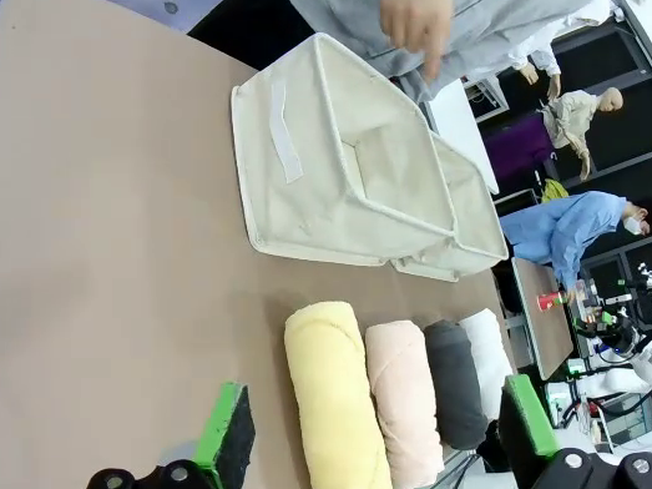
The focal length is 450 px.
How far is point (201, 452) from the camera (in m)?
0.10
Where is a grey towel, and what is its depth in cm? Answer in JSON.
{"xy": [460, 414], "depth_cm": 66.6}
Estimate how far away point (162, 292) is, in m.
0.36
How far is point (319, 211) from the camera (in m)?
0.44
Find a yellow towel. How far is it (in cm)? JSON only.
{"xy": [343, 442], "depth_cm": 40.6}
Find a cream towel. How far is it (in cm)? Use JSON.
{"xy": [399, 373], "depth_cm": 54.7}
